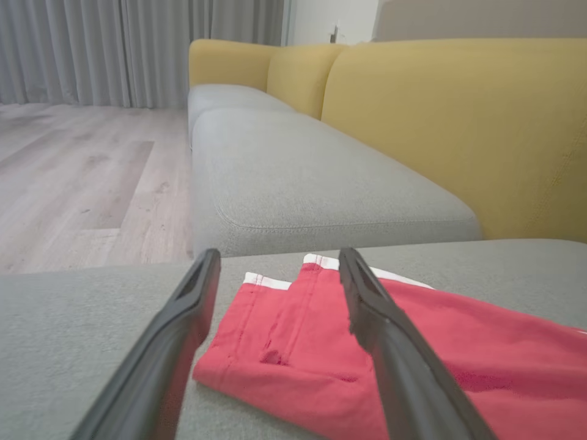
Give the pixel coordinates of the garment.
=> (490, 346)
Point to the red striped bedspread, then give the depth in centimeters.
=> Not in view.
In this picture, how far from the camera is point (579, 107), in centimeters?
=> Approx. 51.8cm.
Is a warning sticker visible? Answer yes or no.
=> No.
